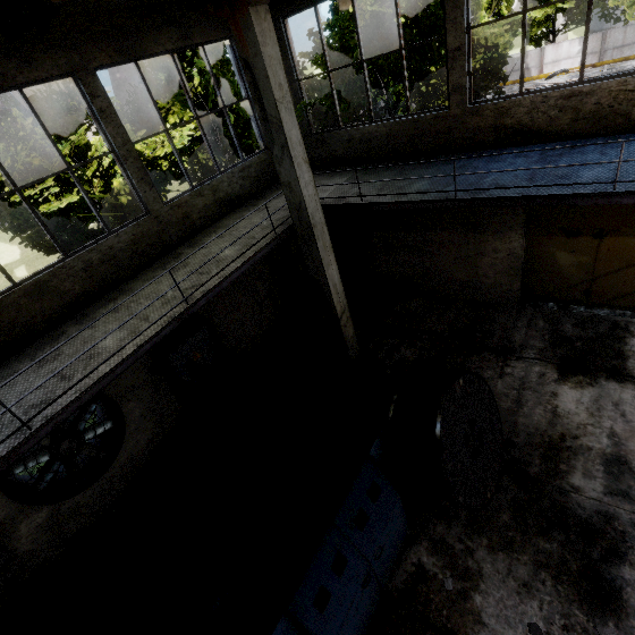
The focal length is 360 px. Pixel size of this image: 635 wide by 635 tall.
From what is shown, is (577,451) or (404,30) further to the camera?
(404,30)

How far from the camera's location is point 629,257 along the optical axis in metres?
8.04

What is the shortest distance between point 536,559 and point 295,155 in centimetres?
748

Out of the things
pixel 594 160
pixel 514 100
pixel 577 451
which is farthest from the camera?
pixel 514 100

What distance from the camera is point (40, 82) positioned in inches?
226

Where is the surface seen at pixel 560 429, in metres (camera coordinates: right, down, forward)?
(4.46, 2.04, 6.90)

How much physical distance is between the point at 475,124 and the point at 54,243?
28.1 ft

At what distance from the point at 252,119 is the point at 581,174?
7.73 metres

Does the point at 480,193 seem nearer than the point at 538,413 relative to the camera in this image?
Yes

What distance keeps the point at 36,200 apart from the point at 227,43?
745 centimetres

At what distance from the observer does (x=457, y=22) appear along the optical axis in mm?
6764

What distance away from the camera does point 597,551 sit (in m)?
5.38

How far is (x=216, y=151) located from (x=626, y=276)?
692 inches

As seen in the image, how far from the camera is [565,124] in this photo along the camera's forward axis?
6.91m

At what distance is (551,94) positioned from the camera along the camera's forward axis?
674cm

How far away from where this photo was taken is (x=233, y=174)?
29.9 feet

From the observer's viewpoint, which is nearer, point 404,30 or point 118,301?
point 118,301

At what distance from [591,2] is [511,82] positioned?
19.9m

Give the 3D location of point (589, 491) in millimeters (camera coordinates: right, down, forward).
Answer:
(4302, 2757, 5997)

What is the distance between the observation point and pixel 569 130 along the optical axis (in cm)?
694

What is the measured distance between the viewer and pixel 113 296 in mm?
6902

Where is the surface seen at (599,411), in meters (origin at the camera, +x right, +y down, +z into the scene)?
(5.22, 1.73, 6.99)

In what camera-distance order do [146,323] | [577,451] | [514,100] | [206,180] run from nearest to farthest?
1. [146,323]
2. [577,451]
3. [514,100]
4. [206,180]
